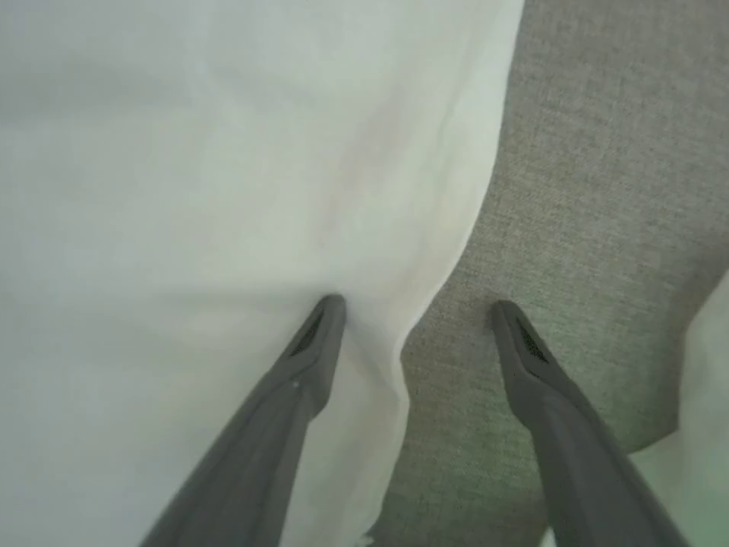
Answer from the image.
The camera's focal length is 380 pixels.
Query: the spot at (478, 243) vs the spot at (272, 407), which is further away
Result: the spot at (478, 243)
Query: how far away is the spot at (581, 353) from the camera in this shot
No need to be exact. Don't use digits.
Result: ten centimetres
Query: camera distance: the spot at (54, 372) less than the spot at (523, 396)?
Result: no
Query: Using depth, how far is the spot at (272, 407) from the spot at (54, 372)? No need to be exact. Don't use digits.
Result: seven centimetres
